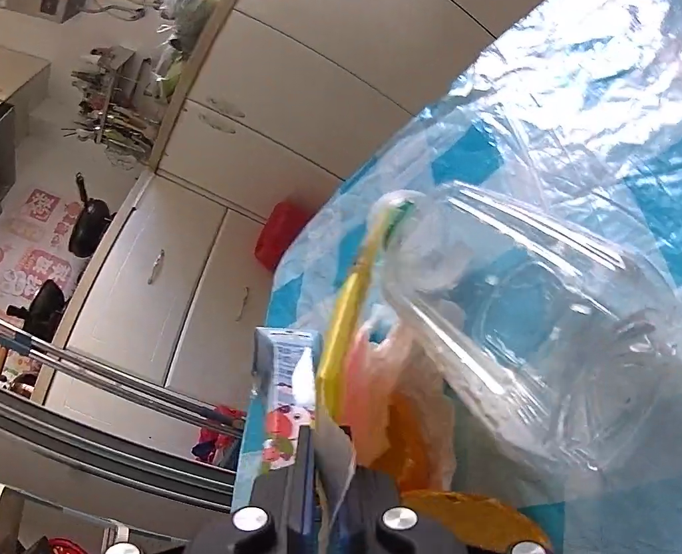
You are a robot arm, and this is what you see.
From the camera, how far is point x=265, y=269 (inches)?

60.1

Find the distance between point x=305, y=521 and point x=549, y=544. (Unit: inches)

3.3

Tell me which of point x=305, y=521 and point x=26, y=149 is more distant from the lens.

point x=26, y=149

